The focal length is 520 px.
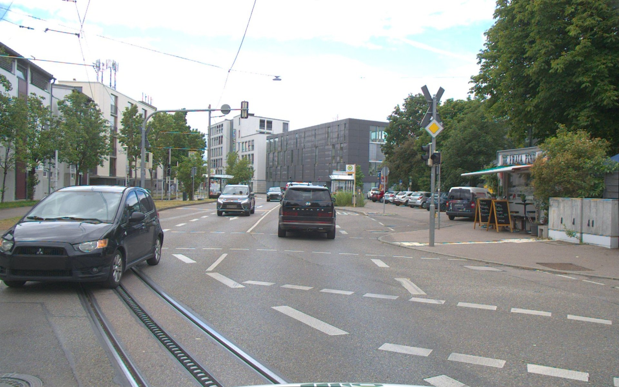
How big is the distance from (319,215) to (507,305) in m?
8.98

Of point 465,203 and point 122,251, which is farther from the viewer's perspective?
point 465,203

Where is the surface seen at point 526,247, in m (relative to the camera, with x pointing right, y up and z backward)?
(6.35, -1.63, -15.57)

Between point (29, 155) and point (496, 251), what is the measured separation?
3201 centimetres

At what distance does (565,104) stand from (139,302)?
24975 millimetres

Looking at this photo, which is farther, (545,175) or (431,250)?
(545,175)

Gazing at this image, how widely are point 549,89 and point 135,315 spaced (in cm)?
2140

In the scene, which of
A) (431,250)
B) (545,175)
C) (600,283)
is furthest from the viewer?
(545,175)

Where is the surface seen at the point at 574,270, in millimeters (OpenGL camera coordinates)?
(6008, -1756, -12005)

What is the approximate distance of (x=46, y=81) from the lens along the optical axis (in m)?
47.3

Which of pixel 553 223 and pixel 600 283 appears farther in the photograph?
pixel 553 223

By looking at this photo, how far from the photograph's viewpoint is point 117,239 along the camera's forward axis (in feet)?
27.0

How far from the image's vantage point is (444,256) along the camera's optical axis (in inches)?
544

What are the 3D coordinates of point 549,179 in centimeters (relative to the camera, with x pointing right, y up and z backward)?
(800, 36, -1775)

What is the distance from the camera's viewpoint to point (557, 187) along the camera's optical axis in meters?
19.6

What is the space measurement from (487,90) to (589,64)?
28.9ft

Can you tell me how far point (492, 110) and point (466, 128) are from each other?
1813cm

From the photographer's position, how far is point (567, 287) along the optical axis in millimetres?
9510

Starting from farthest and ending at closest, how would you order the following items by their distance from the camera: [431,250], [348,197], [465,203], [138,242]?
[348,197]
[465,203]
[431,250]
[138,242]

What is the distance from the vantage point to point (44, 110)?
1614 inches

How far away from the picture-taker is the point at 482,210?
21410 millimetres

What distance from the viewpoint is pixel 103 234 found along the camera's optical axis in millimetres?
8048

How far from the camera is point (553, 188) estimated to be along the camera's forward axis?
17996mm
